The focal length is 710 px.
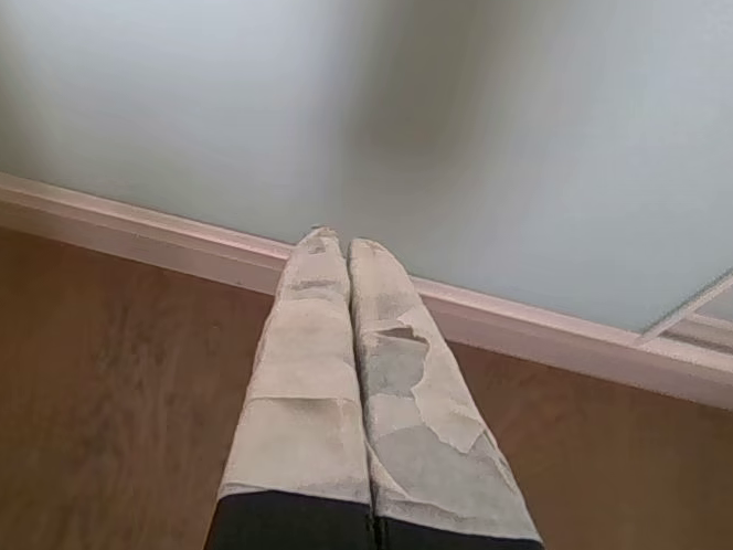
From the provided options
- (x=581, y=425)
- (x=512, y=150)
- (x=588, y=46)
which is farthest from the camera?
(x=581, y=425)

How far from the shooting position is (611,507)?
797 mm

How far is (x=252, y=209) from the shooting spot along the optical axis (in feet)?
2.233

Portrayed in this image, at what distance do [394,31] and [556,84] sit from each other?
0.114 m

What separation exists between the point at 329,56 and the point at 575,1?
16.0cm

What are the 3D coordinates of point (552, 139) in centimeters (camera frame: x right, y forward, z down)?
(13.3, 53.8, -9.8)

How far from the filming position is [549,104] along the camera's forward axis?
50.8 cm

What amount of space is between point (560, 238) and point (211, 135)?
12.44 inches

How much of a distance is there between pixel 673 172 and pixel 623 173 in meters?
0.034

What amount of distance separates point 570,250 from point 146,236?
1.398 feet

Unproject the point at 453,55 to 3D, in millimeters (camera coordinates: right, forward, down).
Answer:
(55, 482, -145)

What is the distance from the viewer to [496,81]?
0.496m

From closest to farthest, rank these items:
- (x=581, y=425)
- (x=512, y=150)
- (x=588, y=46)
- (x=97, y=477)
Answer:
(x=588, y=46)
(x=512, y=150)
(x=97, y=477)
(x=581, y=425)

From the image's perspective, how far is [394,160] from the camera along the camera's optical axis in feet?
1.919

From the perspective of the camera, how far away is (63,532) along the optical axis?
2.082 ft

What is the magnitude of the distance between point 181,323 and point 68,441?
0.564 feet

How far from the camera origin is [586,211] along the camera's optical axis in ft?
1.990

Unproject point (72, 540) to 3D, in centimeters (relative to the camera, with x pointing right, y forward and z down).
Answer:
(-27.9, 63.4, 25.3)

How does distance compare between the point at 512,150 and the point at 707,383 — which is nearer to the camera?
the point at 512,150

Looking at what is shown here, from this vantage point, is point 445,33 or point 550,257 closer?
point 445,33

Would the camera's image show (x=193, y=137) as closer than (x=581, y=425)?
Yes

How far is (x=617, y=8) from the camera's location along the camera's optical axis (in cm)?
43.5

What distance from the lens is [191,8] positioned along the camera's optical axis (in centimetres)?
47.5
